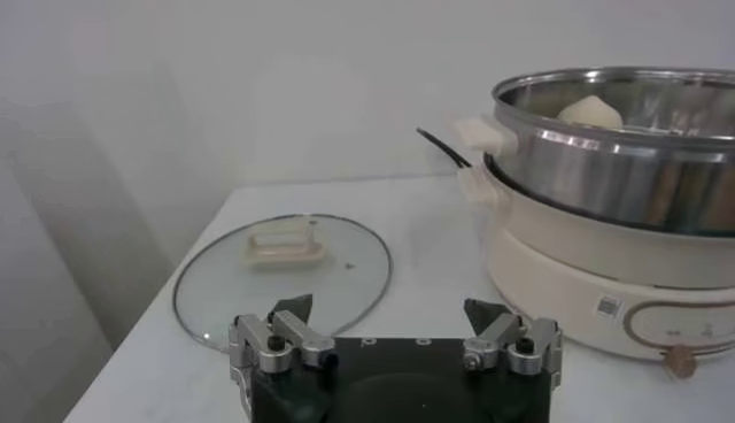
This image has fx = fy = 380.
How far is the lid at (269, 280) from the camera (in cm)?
48.2
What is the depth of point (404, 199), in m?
0.659
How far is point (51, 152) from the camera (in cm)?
70.6
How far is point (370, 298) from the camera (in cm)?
44.3
